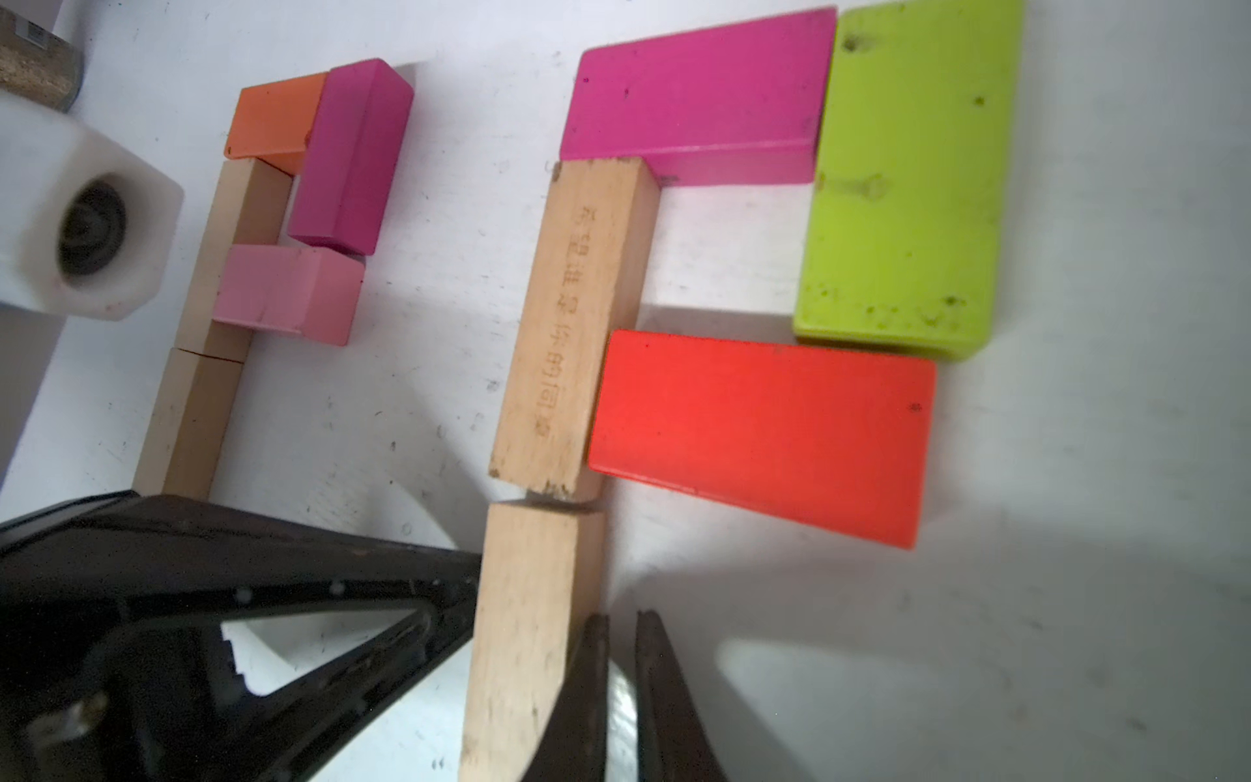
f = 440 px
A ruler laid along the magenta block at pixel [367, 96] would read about 6.1 cm.
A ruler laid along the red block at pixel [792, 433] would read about 6.0 cm.
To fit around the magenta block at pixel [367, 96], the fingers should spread 3.2 cm.
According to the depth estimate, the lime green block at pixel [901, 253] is 7.8 cm from the camera.
